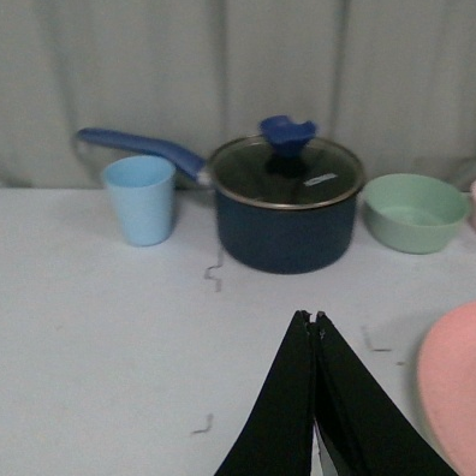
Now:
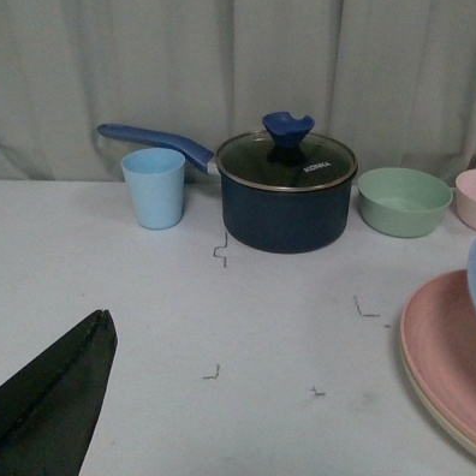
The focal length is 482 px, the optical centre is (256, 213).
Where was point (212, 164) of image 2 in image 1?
[204, 173]
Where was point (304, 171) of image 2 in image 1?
[306, 185]
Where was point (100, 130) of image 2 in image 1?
[81, 135]
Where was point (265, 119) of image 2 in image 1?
[262, 124]
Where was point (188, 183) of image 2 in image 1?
[179, 191]
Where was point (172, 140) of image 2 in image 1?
[159, 146]
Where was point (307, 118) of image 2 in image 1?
[308, 124]
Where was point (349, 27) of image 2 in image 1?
[356, 20]
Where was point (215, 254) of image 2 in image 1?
[208, 275]
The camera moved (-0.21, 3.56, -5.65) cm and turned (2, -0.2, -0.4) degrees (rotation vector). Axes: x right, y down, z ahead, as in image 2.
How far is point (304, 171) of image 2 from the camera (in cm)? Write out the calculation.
Match in image 1: (306, 185)
Lens distortion: small
Without the rotation = (306, 185) rotated by (-2, 0.2, 0.4) degrees = (308, 202)
Parallax in y = 202 − 171 = 31 px
Pixels from centre = 202 − 213 = -11 px
Depth = (focal length × move down − pixels from centre × move ahead) / parallax = (482 × 3.56 − (-11) × (-5.65)) / 31 = (1715.92 − 62.15) / 31 = 1653.77 / 31 = 53.3 cm
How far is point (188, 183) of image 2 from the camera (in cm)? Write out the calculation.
Match in image 1: (179, 191)
Lens distortion: small
Without the rotation = (179, 191) rotated by (-2, 0.2, 0.4) degrees = (181, 207)
Parallax in y = 207 − 183 = 24 px
Pixels from centre = 207 − 213 = -6 px
Depth = (focal length × move down − pixels from centre × move ahead) / parallax = (482 × 3.56 − (-6) × (-5.65)) / 24 = (1715.92 − 33.9) / 24 = 1682.02 / 24 = 70.1 cm
